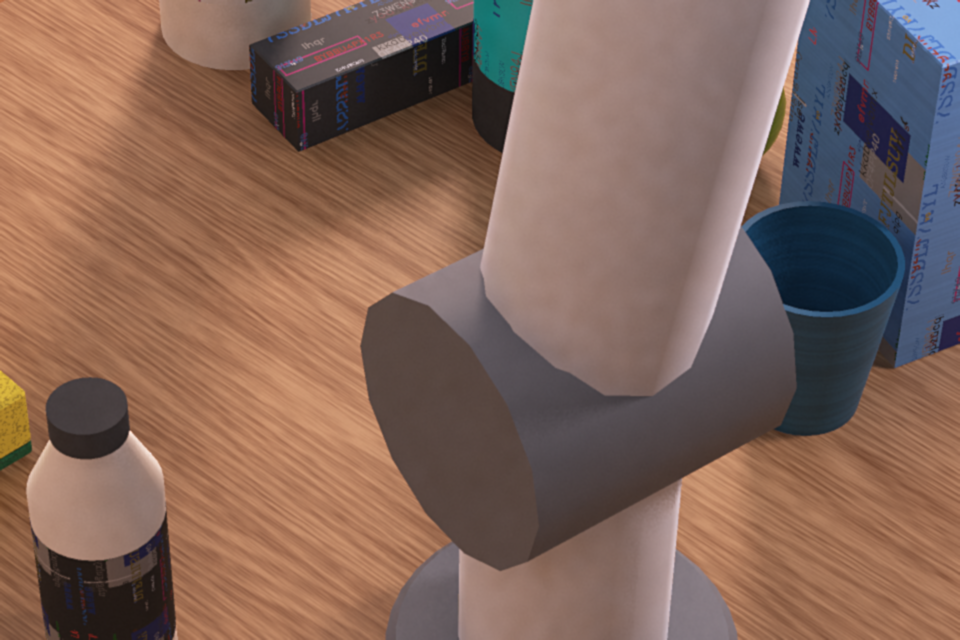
[request] does the bottle seen at column 99, row 522 exceed 0.72m in distance from the camera
True or false?
[reply] true
[request] What depth would a depth sensor at the camera report for the cup seen at column 829, row 277 in m?
[reply] 1.25m
[request] If I'm looking through this camera, how far away is point column 485, row 182 in m?
[reply] 1.36m
[request] Tell me how far into the scene point column 700, row 595 sits, measured from the camera. (Unit: m)
[reply] 1.13m
[request] From the camera, how far is point column 458, row 248 in m?
[reply] 1.33m
[request] At what distance from the camera does point column 742, row 330 appear in m?
[reply] 0.98m
[request] Is point column 367, row 8 at less than 3m from the camera? True or false?
[reply] true
